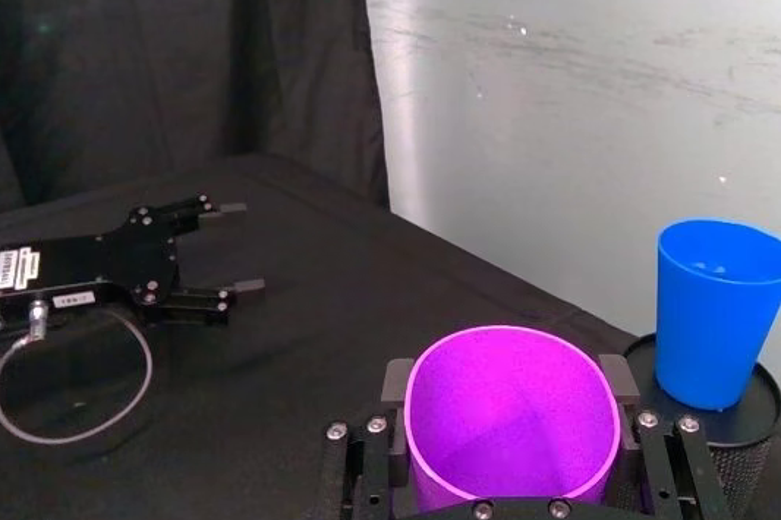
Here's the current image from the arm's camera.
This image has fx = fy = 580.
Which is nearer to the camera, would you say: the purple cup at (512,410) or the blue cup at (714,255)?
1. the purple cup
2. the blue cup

1. the purple cup

